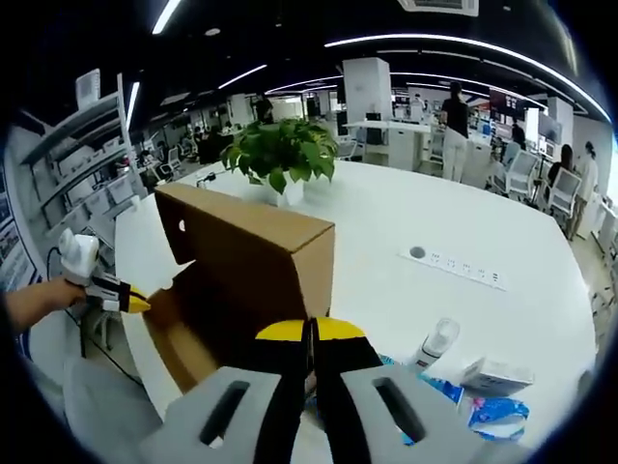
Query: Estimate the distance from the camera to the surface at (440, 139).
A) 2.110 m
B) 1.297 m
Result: A
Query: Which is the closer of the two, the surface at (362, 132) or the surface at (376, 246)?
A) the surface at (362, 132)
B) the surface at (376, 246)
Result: B
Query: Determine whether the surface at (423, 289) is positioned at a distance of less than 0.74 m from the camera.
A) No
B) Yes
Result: B
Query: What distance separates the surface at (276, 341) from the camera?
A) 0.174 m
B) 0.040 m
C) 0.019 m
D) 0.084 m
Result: D
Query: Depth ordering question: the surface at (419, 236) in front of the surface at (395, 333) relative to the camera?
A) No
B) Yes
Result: A
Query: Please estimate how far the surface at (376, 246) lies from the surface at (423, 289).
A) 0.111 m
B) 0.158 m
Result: B
